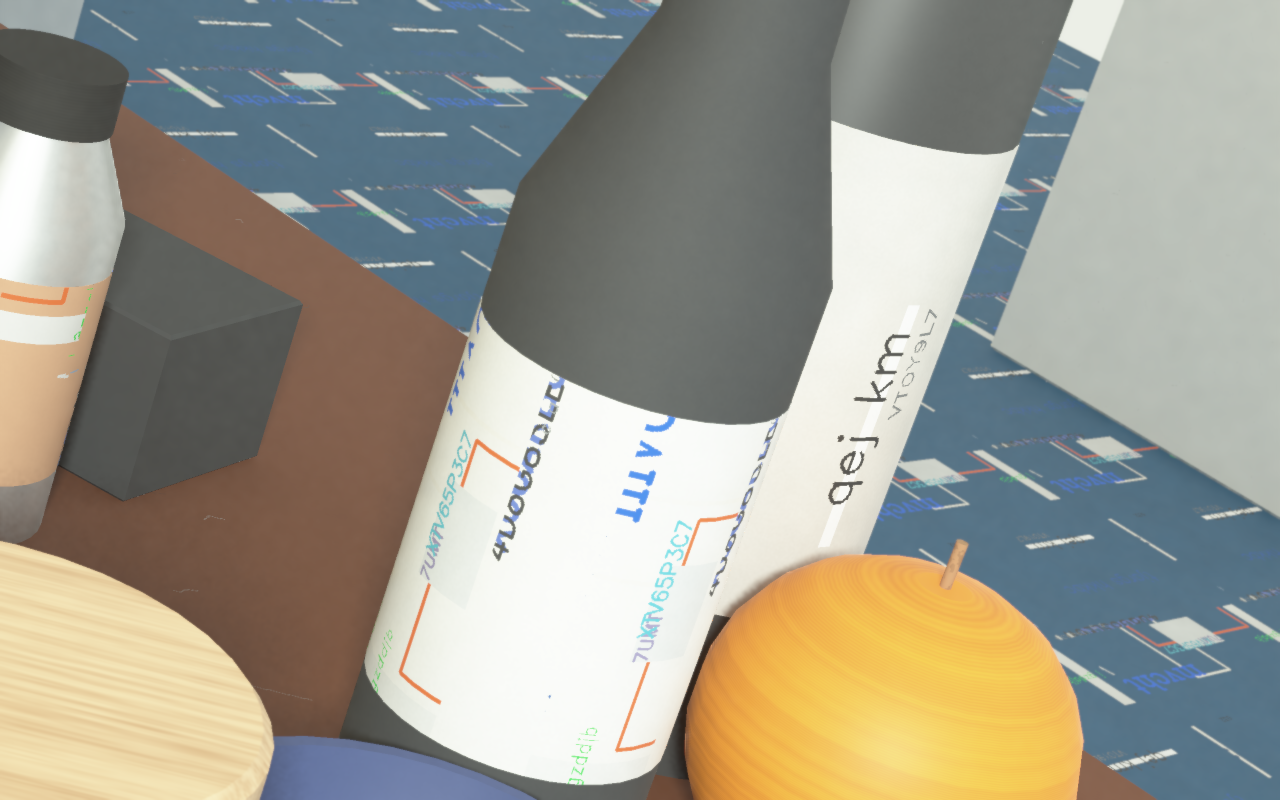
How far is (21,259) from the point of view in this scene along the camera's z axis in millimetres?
679

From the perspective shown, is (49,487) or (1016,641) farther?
(49,487)

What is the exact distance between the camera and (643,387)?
57.4cm

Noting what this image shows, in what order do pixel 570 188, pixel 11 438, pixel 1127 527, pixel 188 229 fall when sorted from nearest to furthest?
pixel 570 188 < pixel 11 438 < pixel 188 229 < pixel 1127 527

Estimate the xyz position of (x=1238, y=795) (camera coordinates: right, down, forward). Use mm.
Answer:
(526, 347, 2886)

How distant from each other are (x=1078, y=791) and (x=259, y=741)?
1.206 ft

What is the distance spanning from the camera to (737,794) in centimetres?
64.3

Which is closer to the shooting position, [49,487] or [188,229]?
[49,487]

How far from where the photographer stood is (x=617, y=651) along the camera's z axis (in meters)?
0.594

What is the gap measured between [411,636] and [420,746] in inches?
0.80

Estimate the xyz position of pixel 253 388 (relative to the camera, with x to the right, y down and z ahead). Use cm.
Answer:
(-9.2, -0.3, 77.9)

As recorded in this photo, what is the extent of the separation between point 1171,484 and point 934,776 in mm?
3024

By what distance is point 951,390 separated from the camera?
3662 millimetres

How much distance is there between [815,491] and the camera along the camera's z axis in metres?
0.690

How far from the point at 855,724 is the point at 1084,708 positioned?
2361 mm

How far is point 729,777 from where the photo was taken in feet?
2.115

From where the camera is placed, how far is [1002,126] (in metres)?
0.672

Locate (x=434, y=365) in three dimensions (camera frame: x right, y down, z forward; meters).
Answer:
(-0.056, -0.009, 0.892)

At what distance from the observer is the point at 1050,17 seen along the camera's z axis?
66.6 cm

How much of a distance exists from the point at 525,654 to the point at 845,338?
11.9 centimetres

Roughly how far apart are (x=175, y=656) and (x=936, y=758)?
0.704 feet

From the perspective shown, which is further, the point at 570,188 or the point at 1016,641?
the point at 1016,641

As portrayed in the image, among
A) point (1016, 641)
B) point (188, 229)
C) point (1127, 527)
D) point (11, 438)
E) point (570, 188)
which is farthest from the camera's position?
point (1127, 527)
